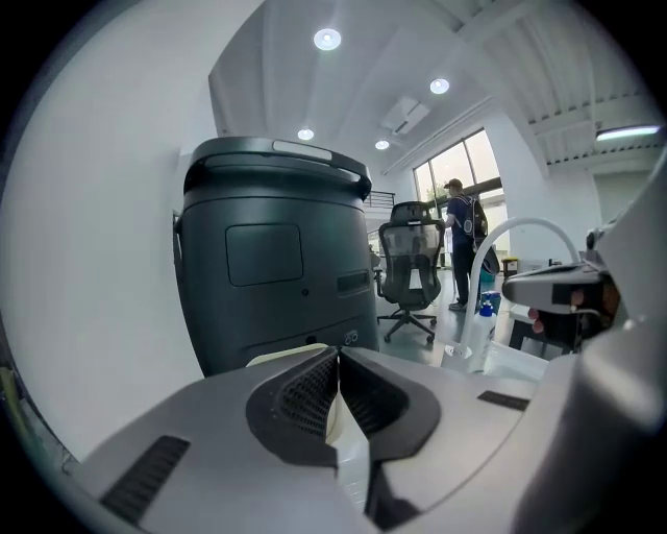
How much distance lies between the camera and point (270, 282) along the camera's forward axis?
321mm

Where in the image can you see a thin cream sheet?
(336, 419)

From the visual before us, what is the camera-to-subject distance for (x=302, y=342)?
0.355m

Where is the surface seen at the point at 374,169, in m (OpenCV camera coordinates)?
(1.559, -3.859, 5.432)

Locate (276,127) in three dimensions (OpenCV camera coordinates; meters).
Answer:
(-1.903, -4.666, 4.007)

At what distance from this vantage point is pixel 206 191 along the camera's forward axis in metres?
0.259

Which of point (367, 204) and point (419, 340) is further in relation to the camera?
point (367, 204)

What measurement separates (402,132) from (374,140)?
1.098 meters

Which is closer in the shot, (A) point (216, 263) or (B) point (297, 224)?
(A) point (216, 263)

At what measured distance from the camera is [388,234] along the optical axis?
1.174 metres

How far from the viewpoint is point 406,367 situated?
7.1 cm

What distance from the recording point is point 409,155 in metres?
4.565

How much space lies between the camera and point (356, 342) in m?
0.444

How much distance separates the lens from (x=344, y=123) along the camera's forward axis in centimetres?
414.3

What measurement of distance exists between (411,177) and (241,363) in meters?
7.179

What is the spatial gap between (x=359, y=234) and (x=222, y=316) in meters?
0.408

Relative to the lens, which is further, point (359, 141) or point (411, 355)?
point (359, 141)

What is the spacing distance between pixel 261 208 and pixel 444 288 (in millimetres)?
3146
